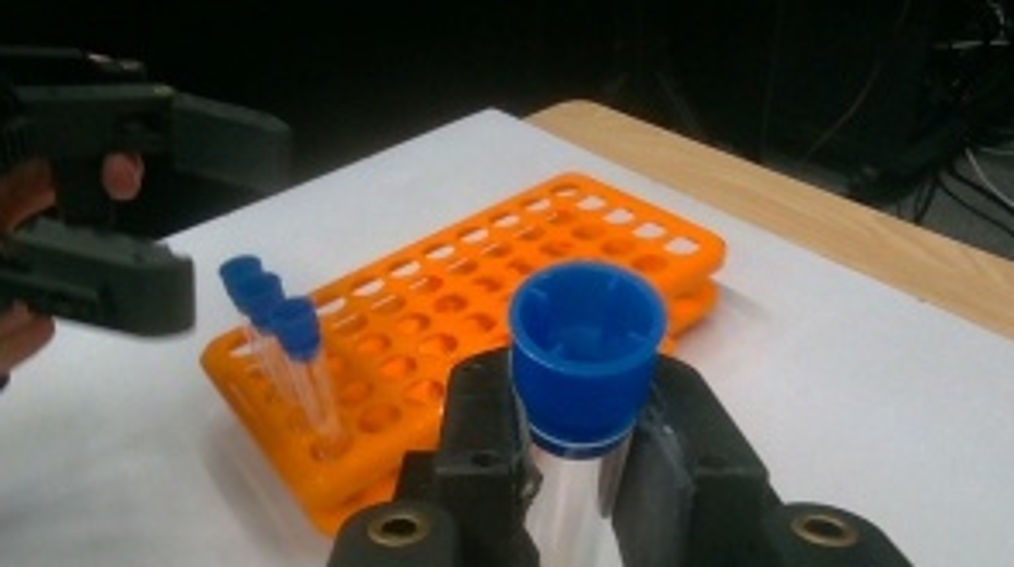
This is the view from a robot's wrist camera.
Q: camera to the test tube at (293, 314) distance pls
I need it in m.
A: The depth is 0.256 meters.
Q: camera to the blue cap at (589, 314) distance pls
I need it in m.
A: The depth is 0.076 meters.
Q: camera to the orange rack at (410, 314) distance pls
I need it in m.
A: The depth is 0.361 meters.
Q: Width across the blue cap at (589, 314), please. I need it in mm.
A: About 13 millimeters across.
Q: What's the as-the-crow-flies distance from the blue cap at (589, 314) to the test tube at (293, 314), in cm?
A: Just about 19.7 centimeters.
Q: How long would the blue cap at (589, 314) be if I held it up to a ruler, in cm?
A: It's about 2.0 centimeters long.
